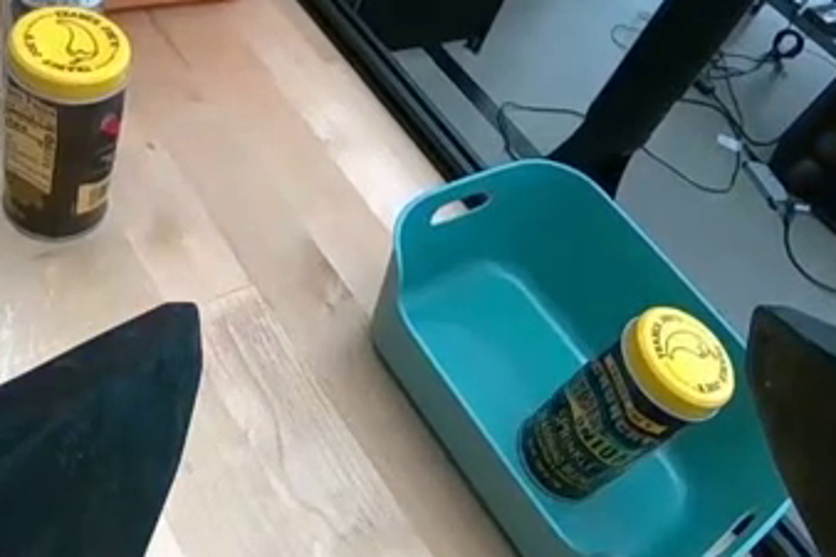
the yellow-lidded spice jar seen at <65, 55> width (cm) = 5
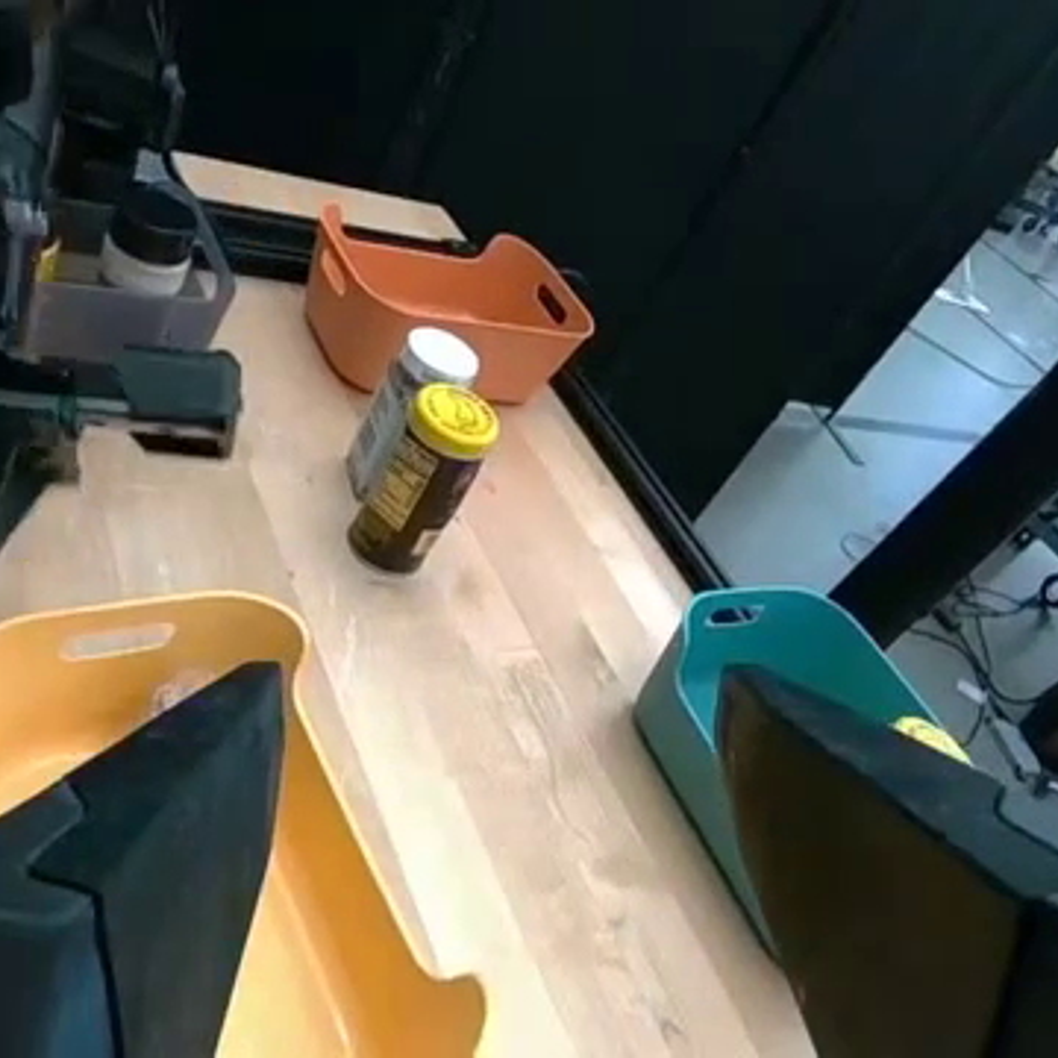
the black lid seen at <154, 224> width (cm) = 4
